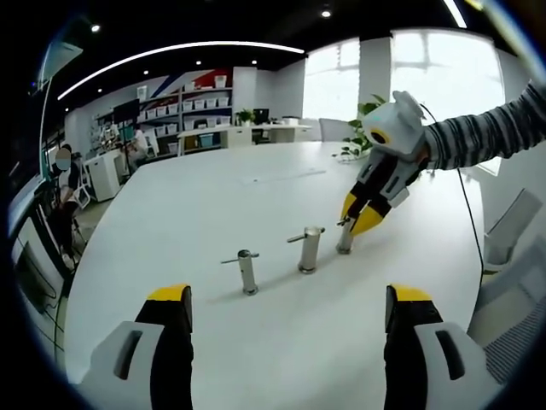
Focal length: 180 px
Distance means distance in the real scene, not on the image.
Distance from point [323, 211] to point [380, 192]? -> approx 16.9cm
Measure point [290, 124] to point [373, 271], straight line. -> 378.8cm or so.
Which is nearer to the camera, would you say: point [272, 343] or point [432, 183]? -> Point [272, 343].
